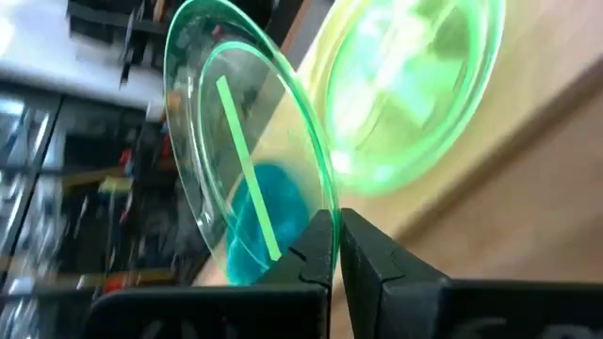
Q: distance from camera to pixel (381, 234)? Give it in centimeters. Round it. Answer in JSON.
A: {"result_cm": 8}
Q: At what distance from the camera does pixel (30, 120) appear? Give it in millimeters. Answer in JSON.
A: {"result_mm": 3054}
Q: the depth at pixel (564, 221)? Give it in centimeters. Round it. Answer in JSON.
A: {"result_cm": 16}
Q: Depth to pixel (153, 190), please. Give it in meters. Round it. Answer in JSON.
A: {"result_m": 3.57}
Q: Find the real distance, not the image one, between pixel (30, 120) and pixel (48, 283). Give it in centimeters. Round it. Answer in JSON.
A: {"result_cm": 174}
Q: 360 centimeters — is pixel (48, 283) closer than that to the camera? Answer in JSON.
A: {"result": true}
